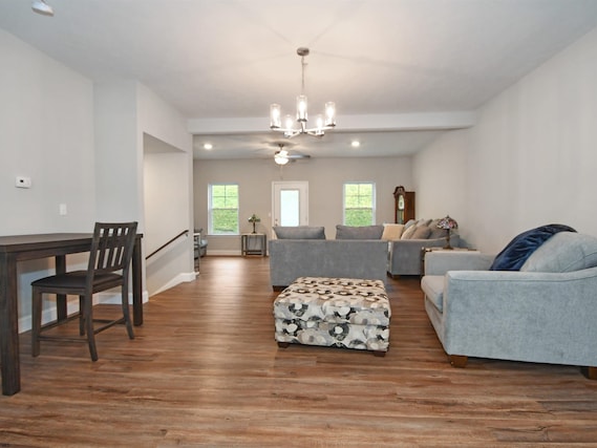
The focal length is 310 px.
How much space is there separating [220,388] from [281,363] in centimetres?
47

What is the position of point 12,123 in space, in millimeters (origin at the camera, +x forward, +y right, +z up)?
(2683, -2480, 871)

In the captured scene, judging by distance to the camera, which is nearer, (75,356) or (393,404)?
(393,404)

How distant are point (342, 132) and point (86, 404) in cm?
463

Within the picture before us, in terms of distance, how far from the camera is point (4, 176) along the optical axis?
2616 millimetres

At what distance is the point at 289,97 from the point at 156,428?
144 inches

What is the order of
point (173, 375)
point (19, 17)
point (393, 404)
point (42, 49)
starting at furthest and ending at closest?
point (42, 49)
point (19, 17)
point (173, 375)
point (393, 404)

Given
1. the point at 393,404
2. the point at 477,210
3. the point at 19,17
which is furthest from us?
the point at 477,210

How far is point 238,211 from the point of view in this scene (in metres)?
8.49

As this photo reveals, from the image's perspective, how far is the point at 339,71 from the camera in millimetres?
3260

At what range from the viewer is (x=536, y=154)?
10.6 feet

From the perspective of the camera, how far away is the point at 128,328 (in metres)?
2.59

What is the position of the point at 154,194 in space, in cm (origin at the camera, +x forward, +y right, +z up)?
(496, -230, 47)

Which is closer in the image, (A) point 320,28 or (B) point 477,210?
(A) point 320,28

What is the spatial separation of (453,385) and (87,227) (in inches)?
152

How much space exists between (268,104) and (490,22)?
264 cm

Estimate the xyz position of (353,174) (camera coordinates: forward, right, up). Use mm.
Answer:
(8273, 1474, 1322)

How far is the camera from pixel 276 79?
135 inches

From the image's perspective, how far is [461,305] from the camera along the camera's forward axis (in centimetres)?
200

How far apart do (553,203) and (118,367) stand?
158 inches

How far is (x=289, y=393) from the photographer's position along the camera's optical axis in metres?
1.80

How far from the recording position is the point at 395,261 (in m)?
4.84

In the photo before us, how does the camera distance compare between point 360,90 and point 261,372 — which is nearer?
point 261,372
